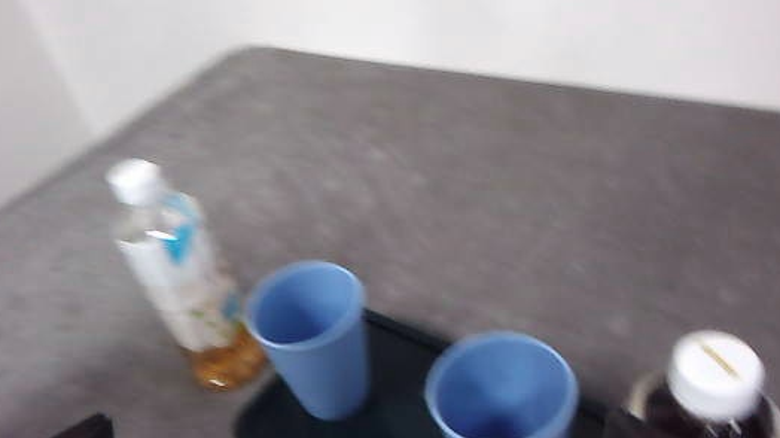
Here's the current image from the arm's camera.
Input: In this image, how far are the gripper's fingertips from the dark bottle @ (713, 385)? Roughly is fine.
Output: 20 cm
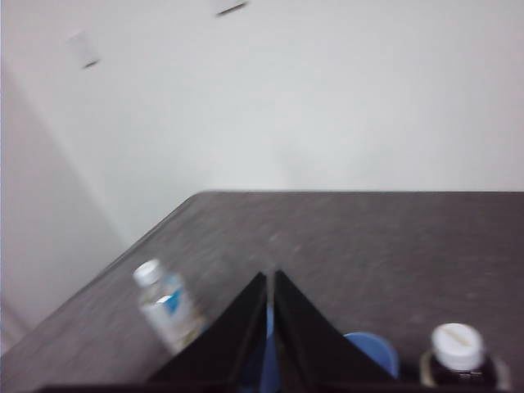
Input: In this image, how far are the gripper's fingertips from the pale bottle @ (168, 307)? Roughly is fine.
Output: 39 cm
